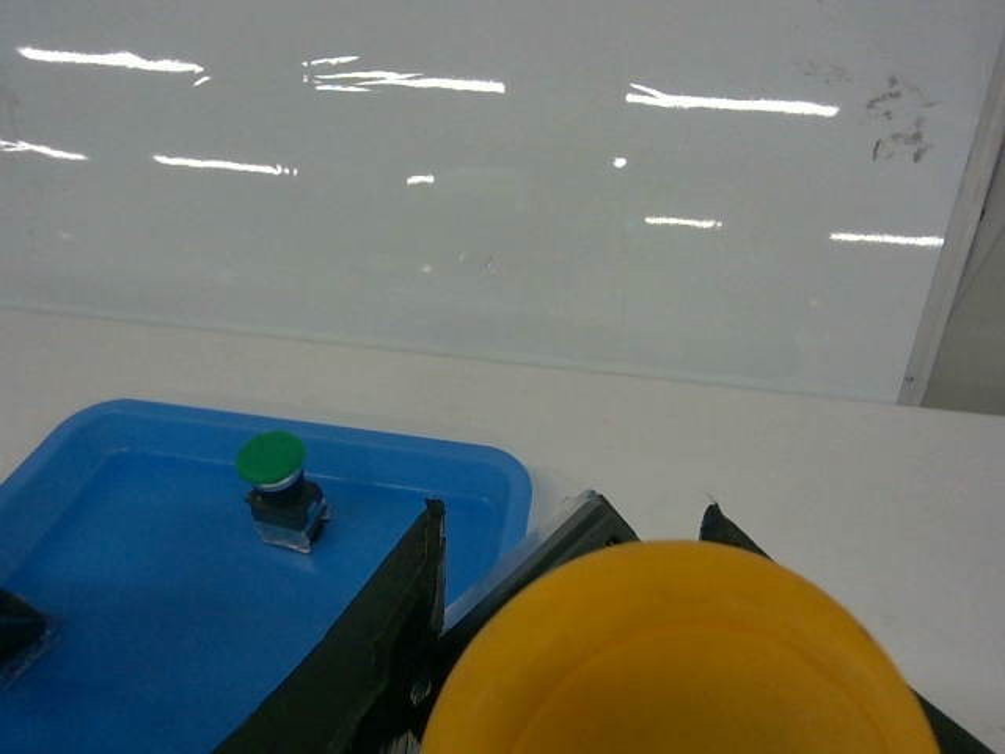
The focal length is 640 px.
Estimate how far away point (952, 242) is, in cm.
49.5
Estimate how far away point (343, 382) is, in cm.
52.4
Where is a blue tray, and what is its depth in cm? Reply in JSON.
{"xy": [131, 541], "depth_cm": 40.1}
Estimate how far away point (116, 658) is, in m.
0.34
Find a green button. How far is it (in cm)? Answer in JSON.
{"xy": [270, 456], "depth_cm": 35.5}
